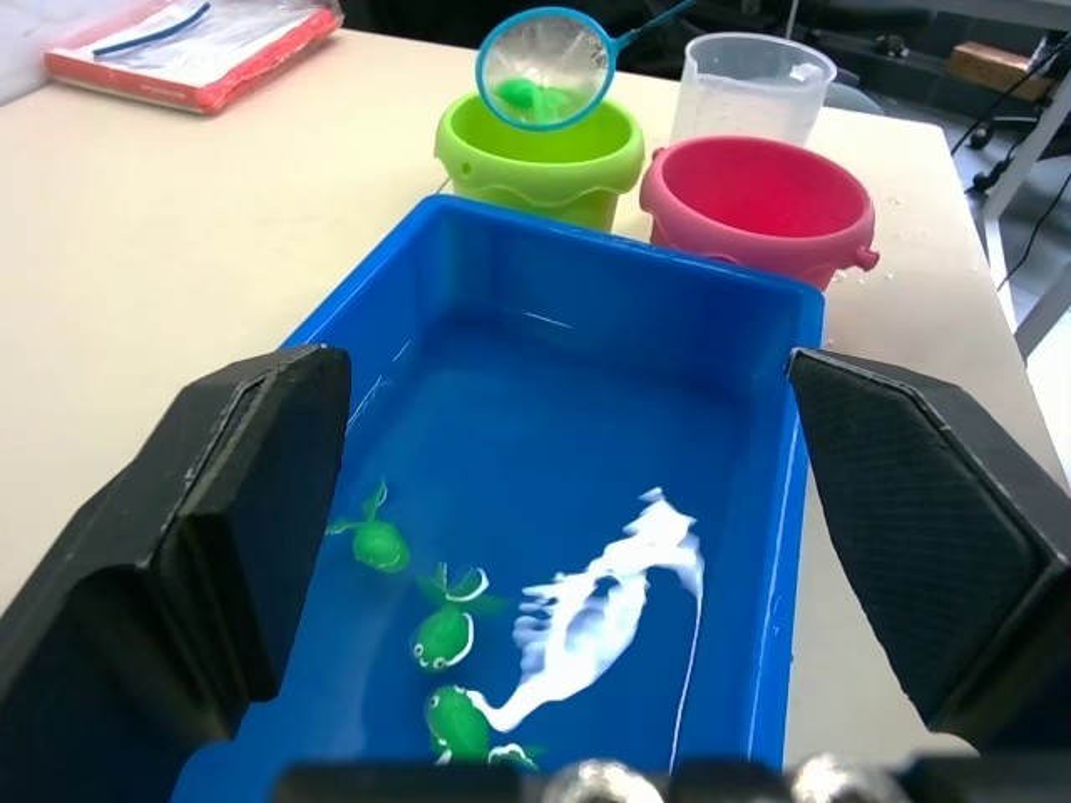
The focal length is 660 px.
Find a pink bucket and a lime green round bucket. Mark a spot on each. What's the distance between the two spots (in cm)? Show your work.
Pink bucket: pixel (782, 193), depth ~ 36.1 cm
Lime green round bucket: pixel (566, 174), depth ~ 31.5 cm
Difference in the image plane ~ 12.2 cm
Depth difference = 36.1 - 31.5 = 4.6 cm
Distance = sqrt(difference in the image plane**2 + depth difference**2) = sqrt(12.2**2 + 4.6**2) = 13.0 cm
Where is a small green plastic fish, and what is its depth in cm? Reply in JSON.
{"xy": [380, 547], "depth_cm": 23.3}
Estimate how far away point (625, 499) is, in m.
0.26
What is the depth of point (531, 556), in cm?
24.0
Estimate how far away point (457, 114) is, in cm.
34.7
